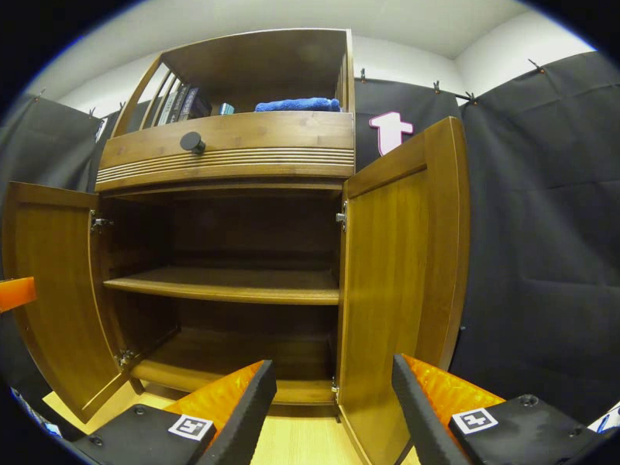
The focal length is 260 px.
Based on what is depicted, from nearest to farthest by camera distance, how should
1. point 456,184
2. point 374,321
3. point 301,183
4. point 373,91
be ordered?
point 456,184, point 374,321, point 301,183, point 373,91

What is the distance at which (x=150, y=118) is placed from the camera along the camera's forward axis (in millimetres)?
614

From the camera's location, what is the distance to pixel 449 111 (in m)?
1.110

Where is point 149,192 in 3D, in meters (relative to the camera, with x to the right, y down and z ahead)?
(-0.348, -0.106, 0.451)

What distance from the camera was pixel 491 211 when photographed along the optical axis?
3.054 ft

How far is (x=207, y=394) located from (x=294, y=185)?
40.6cm

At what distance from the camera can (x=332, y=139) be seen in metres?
0.451

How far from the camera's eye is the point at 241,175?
1.426 feet

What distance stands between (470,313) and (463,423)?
1.223 m

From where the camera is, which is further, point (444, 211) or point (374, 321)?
point (374, 321)

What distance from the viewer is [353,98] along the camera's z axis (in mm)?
497

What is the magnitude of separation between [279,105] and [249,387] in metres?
0.587

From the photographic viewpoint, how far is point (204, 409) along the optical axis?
75 mm

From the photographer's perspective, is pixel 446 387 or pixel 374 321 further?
pixel 374 321

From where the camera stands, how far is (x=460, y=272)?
0.145 meters

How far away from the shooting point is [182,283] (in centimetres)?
51.8

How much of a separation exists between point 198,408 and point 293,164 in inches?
16.85

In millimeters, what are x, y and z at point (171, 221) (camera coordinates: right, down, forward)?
(-511, -58, 817)

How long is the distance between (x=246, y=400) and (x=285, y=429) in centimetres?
61.5

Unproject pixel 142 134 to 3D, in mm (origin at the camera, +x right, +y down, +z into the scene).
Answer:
(-395, -272, 444)

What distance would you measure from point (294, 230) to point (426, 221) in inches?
25.74

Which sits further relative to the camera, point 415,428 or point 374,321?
point 374,321

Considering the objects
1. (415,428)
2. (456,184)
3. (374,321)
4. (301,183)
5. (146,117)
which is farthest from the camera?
(146,117)
